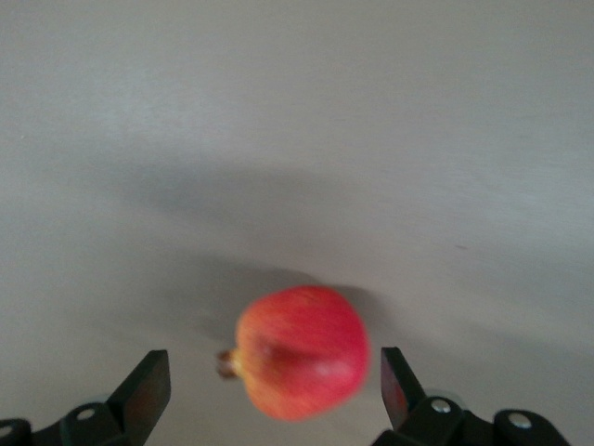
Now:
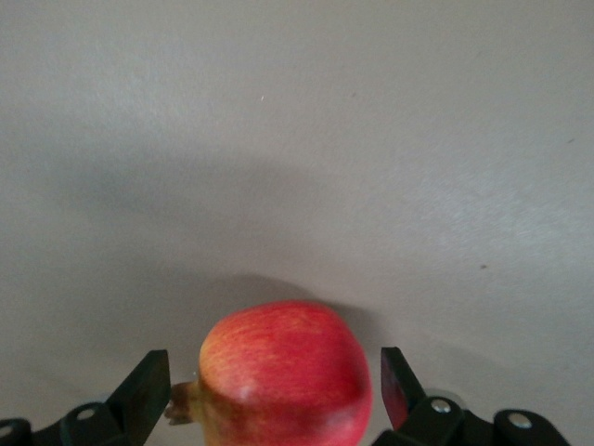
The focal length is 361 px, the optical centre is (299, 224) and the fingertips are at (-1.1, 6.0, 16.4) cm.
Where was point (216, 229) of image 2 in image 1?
[241, 228]
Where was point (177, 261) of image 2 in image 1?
[211, 254]
